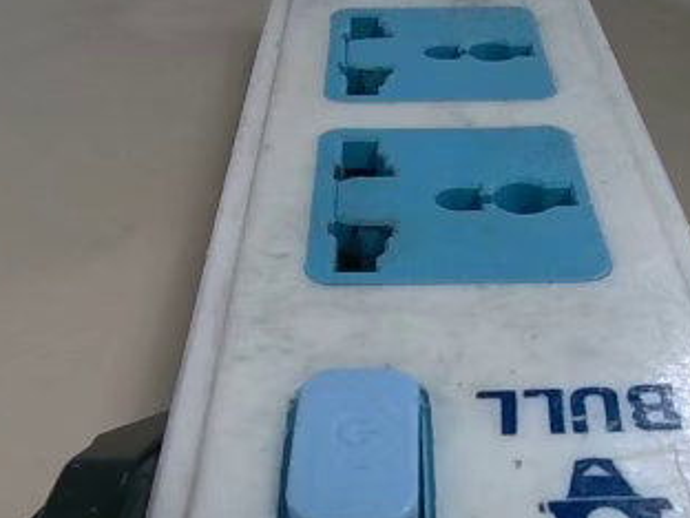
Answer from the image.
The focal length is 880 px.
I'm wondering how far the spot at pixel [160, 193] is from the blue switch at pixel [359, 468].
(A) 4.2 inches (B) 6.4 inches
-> A
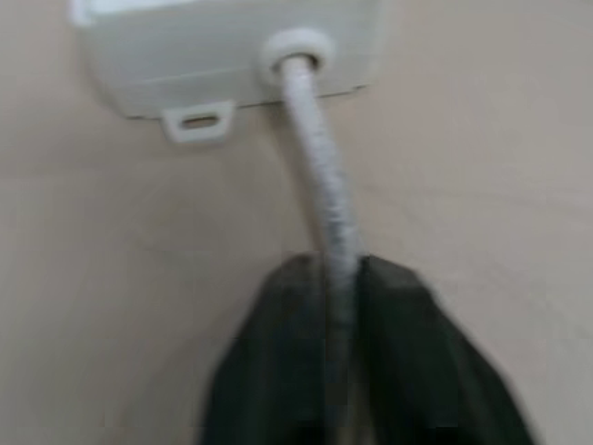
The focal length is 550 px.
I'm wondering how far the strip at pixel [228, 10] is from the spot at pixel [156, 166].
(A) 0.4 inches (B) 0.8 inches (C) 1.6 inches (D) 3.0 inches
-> C
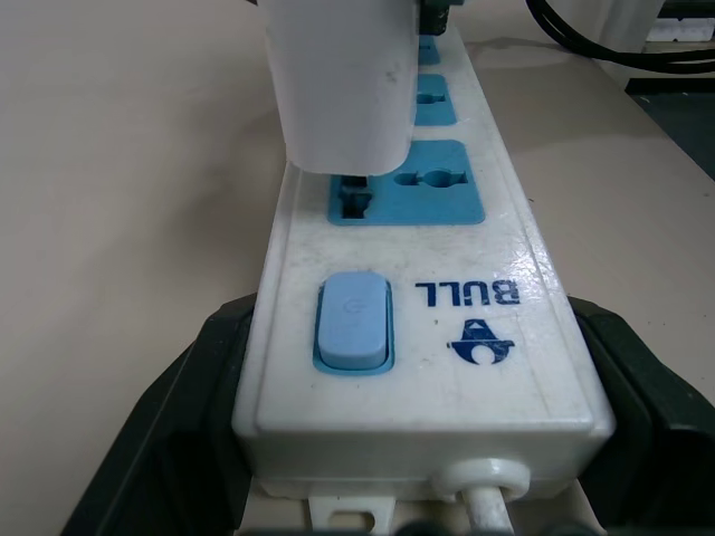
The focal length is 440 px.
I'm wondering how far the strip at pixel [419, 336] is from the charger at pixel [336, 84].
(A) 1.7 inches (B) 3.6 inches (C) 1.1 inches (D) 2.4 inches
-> A
